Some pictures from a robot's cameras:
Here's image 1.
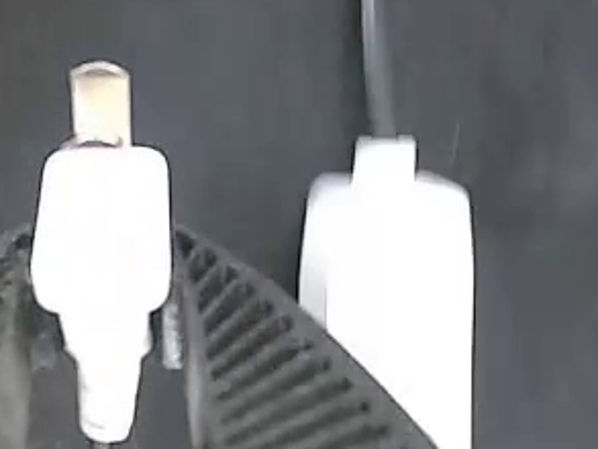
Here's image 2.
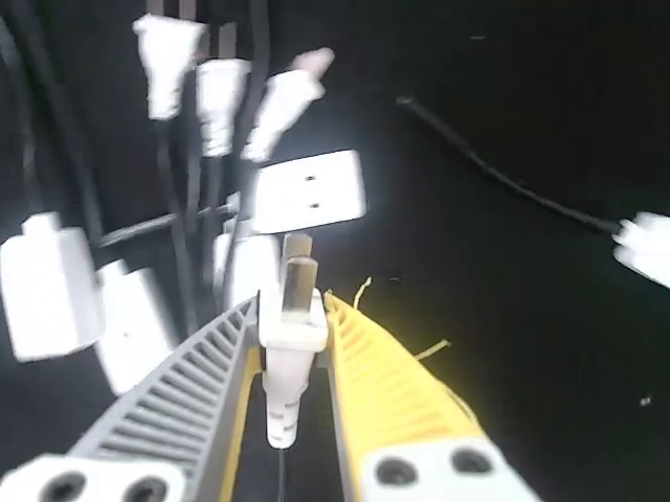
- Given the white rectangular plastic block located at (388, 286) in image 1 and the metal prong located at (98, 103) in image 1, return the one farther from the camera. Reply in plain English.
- The white rectangular plastic block is deeper.
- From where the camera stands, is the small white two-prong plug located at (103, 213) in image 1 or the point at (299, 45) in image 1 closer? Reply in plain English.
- The small white two-prong plug located at (103, 213) in image 1 is closest.
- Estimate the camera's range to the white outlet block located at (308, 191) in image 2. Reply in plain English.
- 0.212 meters or so.
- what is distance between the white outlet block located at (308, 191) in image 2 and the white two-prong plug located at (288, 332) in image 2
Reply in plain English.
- Looks like 0.107 meters.
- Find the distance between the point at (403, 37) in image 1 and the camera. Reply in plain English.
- Close to 0.186 meters.
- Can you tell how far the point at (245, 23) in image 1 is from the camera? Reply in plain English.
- 0.174 meters, roughly.
